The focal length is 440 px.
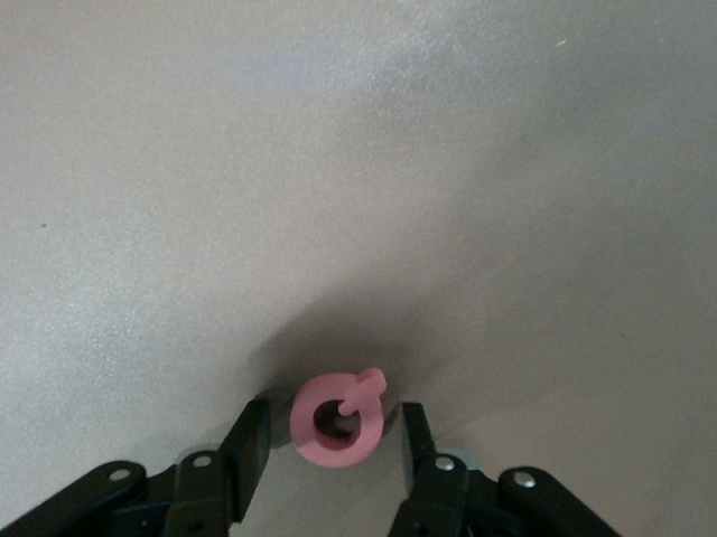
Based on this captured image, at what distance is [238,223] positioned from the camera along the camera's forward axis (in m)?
0.144

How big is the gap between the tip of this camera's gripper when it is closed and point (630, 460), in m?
0.113

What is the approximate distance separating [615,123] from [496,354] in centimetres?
8.8

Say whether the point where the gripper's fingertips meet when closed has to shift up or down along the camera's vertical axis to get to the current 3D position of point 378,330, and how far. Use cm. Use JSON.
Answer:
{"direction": "up", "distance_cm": 4.2}

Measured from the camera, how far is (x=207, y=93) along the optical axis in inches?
5.40

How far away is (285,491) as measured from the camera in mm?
160

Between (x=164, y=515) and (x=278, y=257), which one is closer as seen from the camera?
(x=164, y=515)

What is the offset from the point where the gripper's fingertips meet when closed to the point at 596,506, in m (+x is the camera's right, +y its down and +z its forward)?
(0.101, 0.028, 0.002)

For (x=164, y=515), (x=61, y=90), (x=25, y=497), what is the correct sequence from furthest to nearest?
(x=25, y=497), (x=61, y=90), (x=164, y=515)

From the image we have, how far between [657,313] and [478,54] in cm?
11.1

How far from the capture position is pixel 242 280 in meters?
0.147

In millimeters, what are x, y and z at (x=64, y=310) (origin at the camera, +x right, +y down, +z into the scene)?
(-101, 13, 145)

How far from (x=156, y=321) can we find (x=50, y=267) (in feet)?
0.125

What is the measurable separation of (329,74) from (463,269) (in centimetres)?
7.8

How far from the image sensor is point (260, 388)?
15.3 cm

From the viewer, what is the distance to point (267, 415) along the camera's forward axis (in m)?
0.153

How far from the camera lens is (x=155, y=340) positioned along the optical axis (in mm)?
148

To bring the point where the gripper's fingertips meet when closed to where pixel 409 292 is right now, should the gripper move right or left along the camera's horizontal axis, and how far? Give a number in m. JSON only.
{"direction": "right", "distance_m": 0.027}

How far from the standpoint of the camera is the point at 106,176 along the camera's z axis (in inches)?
5.49

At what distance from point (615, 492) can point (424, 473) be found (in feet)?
0.339

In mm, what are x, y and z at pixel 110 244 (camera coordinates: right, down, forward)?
(-83, -10, 143)

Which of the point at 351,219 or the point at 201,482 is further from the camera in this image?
the point at 351,219

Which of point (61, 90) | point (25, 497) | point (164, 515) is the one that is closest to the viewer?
point (164, 515)

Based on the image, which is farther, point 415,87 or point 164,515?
point 415,87

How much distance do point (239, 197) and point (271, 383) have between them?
6.5cm

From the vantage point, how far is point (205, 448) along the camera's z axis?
156mm

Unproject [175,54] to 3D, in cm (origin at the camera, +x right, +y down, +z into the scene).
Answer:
(-5.9, -6.9, 13.5)
